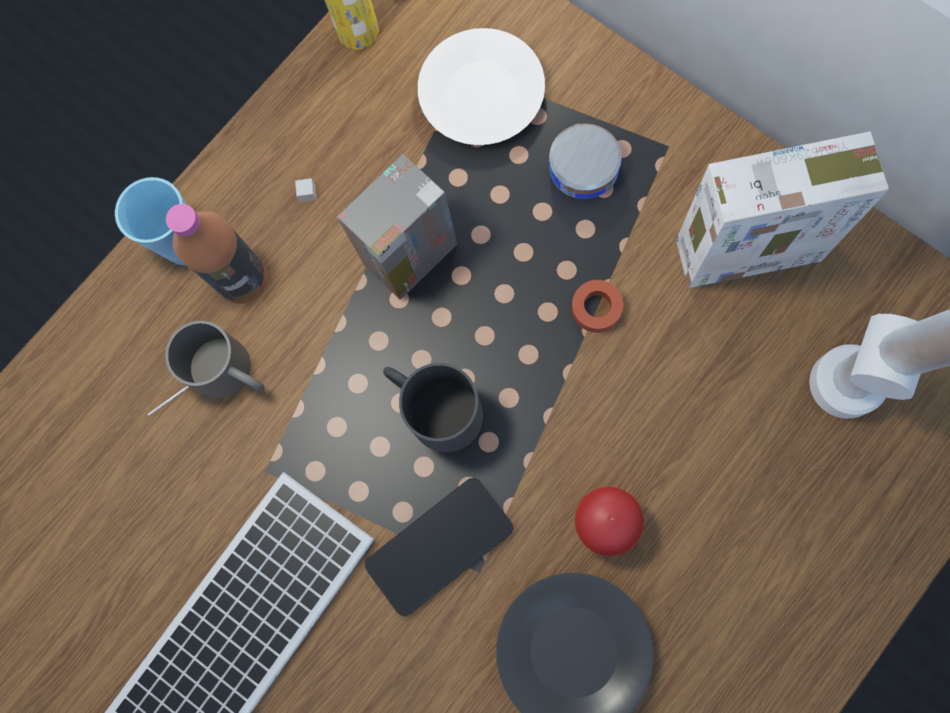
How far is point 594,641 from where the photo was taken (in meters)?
1.014

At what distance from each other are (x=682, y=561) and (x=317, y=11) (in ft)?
5.547

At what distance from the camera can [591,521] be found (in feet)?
3.227

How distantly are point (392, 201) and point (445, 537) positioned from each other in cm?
37.4

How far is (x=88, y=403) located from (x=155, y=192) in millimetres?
264

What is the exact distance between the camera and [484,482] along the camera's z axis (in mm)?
1062

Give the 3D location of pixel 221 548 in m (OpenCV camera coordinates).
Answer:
(-0.289, 0.219, 1.064)

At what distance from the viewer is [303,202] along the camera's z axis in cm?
115.2

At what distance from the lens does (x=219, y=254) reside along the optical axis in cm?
98.7

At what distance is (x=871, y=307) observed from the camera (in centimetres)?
108.0

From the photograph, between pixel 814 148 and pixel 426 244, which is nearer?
pixel 814 148

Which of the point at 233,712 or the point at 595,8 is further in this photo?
the point at 595,8

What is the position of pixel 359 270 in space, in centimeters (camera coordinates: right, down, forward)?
(-14.0, -10.4, 112.8)

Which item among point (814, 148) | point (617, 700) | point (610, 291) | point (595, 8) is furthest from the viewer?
point (595, 8)

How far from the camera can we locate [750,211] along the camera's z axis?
0.888m

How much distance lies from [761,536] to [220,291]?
672 millimetres

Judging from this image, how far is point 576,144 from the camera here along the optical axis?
110.8 cm
